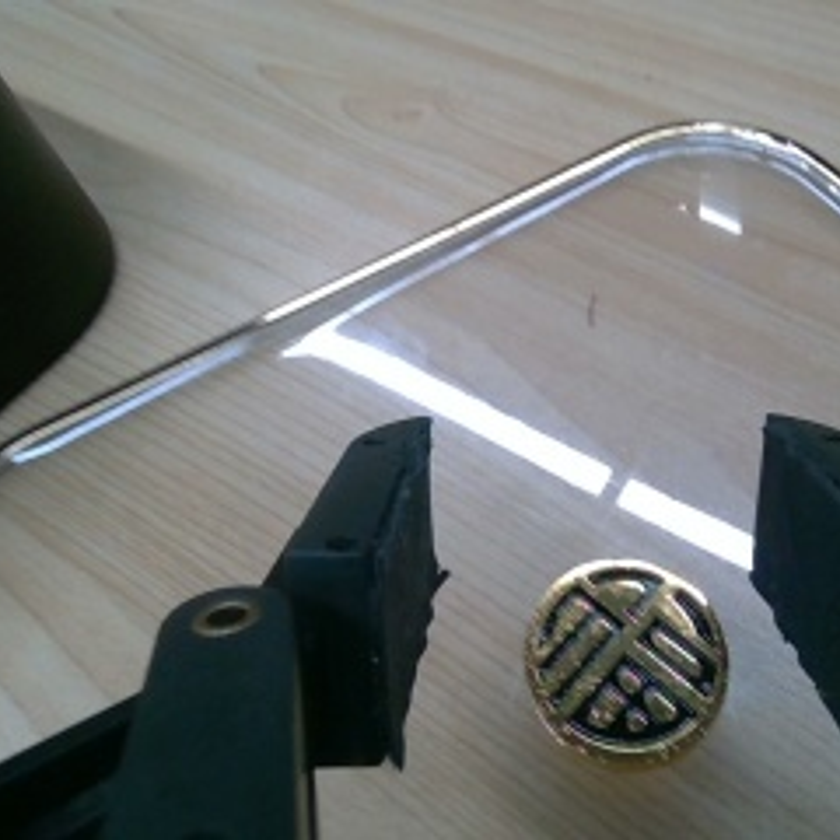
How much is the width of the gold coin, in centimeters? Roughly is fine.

3 cm

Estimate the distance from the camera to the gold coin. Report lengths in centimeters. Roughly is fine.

12 cm

